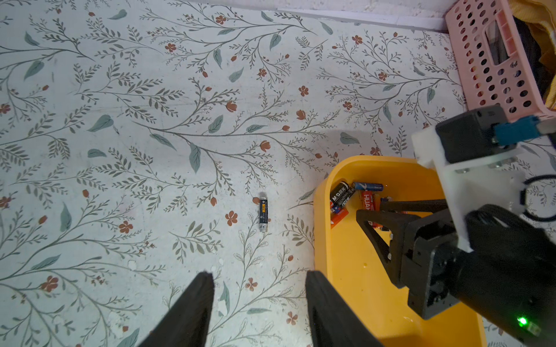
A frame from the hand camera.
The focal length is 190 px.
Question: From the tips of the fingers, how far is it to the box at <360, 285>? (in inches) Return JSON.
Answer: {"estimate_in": 8.4}

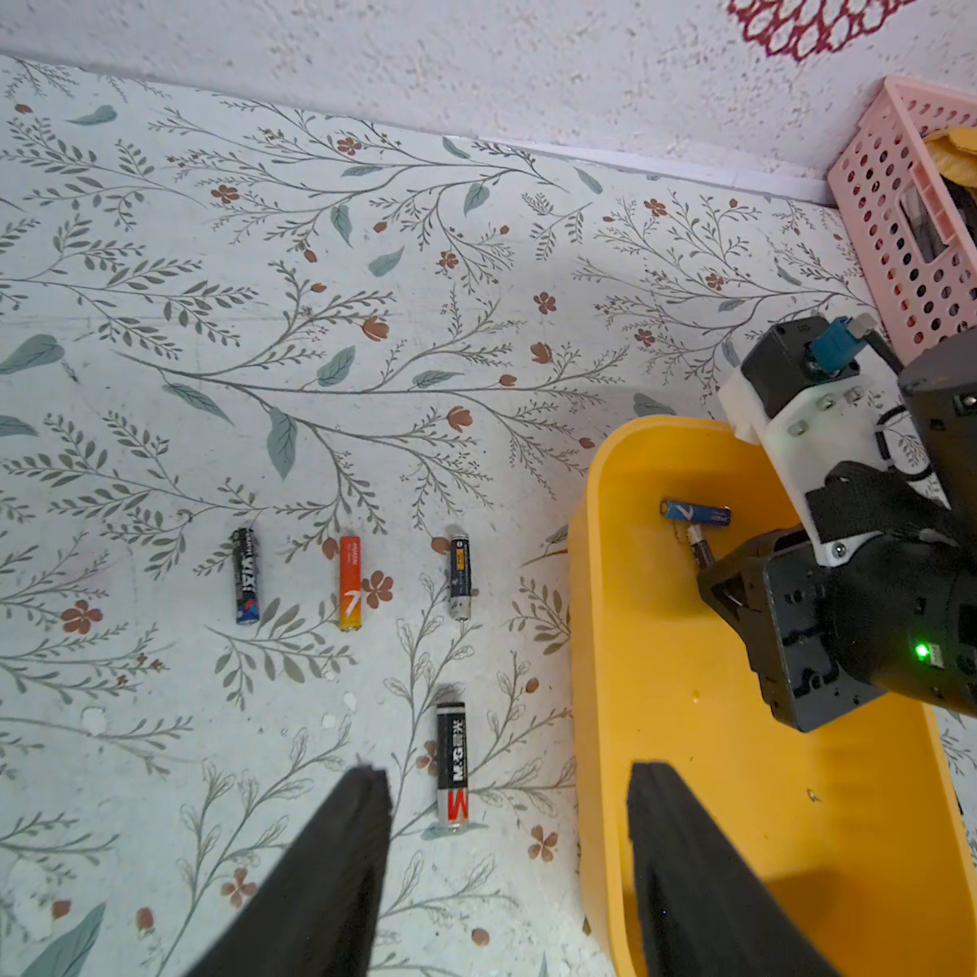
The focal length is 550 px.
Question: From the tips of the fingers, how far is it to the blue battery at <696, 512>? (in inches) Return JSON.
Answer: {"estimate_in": 9.9}

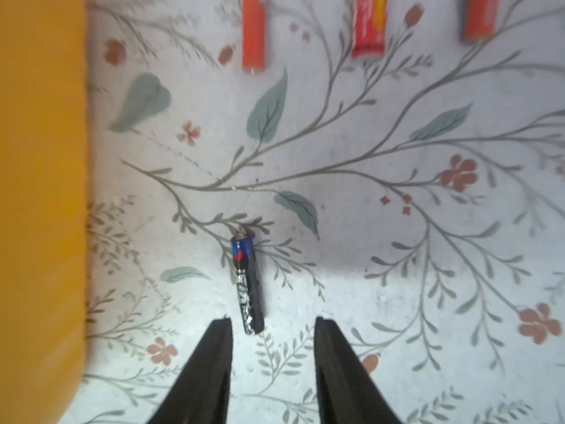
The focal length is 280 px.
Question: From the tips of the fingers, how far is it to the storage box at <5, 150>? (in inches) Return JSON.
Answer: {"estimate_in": 4.0}

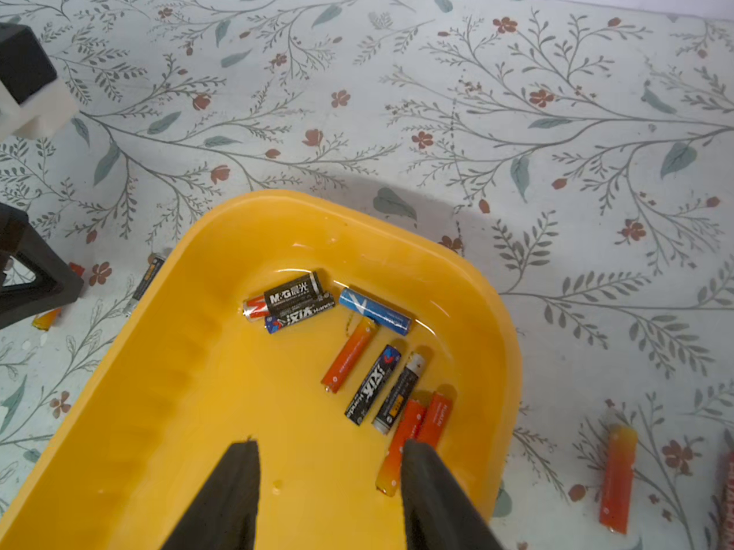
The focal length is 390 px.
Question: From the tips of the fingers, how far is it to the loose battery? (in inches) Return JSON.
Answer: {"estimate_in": 6.6}

